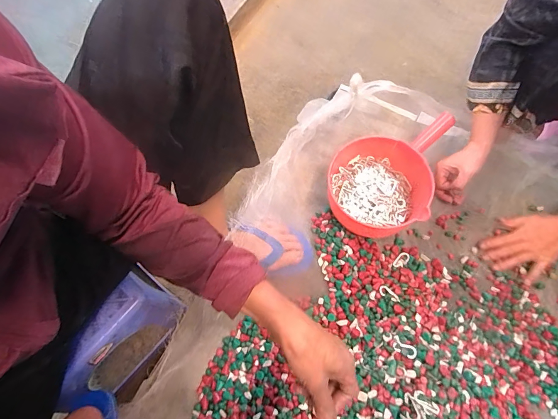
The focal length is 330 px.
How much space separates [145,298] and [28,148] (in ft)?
1.41

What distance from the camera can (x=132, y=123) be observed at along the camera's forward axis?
348mm

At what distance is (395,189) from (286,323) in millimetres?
429

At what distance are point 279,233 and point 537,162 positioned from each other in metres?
0.58

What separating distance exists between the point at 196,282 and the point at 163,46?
0.753 ft

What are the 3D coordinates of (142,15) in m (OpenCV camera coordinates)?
(-0.123, -0.175, 0.301)

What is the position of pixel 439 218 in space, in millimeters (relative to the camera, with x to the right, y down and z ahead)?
(324, 19, 674)

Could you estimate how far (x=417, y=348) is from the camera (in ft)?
1.75

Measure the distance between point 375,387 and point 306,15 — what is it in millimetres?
1067

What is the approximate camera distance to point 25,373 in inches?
14.85

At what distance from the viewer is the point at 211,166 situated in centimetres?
41.0

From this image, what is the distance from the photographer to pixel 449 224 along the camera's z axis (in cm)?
67.0

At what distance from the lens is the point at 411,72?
99.9cm

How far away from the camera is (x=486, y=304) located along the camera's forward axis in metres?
0.62

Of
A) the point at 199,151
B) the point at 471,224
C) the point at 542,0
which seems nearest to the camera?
the point at 199,151

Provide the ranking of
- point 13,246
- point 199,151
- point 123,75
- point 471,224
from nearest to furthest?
1. point 13,246
2. point 123,75
3. point 199,151
4. point 471,224

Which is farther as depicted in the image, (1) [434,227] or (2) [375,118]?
(2) [375,118]

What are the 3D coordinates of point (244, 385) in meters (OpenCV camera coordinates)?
(-0.056, 0.284, 0.539)

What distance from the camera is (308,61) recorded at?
1.01 meters

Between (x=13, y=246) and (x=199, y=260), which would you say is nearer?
(x=13, y=246)

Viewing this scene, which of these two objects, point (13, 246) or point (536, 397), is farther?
point (536, 397)

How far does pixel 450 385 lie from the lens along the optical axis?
0.50 meters

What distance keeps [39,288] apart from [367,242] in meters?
0.52
